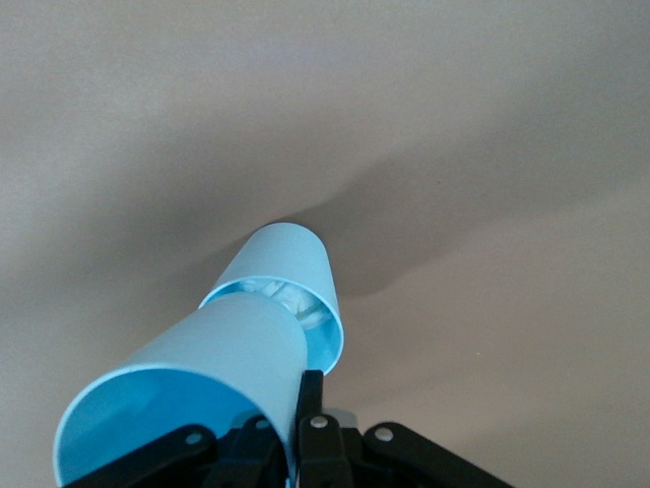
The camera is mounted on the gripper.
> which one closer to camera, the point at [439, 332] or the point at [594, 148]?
the point at [594, 148]
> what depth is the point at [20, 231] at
250mm
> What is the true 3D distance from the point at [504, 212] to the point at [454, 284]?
60mm
